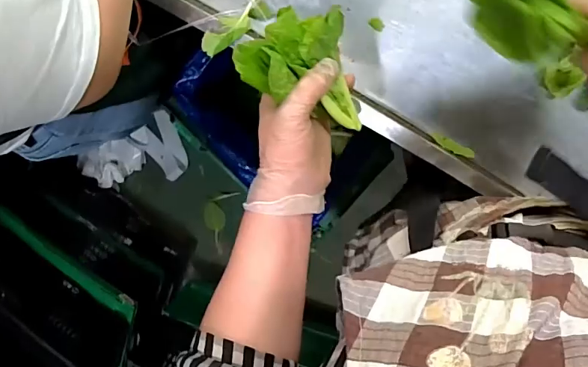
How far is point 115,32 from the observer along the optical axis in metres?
0.355

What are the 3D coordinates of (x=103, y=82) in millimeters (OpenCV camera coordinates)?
(-170, -86, 369)

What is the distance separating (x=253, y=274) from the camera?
0.373 meters

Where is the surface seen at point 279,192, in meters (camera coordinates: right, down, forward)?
(-0.012, 0.008, 0.387)

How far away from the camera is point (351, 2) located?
1.517ft

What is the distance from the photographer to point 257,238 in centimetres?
38.0

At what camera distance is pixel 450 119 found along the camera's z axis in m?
0.468

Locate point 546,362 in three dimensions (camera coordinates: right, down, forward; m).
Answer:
(0.115, 0.086, 0.180)

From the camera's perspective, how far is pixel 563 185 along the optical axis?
31.7 cm

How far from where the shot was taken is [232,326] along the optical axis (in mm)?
361

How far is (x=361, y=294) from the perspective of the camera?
0.855ft

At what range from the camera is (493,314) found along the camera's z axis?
0.219 meters
